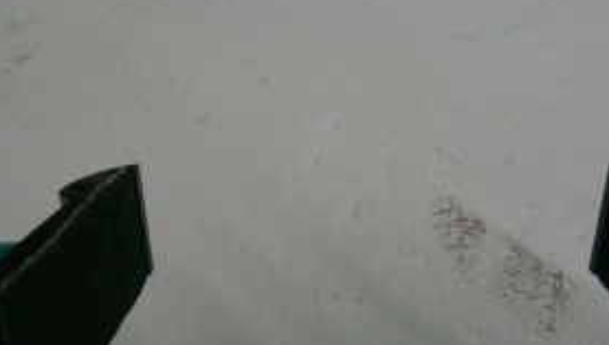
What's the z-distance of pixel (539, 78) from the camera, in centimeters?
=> 20.4 cm.
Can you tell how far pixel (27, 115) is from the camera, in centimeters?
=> 21.8 cm.
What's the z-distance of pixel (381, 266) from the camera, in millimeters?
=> 158 mm.
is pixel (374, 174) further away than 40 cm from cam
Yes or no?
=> No.
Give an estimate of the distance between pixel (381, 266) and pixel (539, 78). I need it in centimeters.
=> 11.5 cm.
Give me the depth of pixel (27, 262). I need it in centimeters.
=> 6.1 cm.
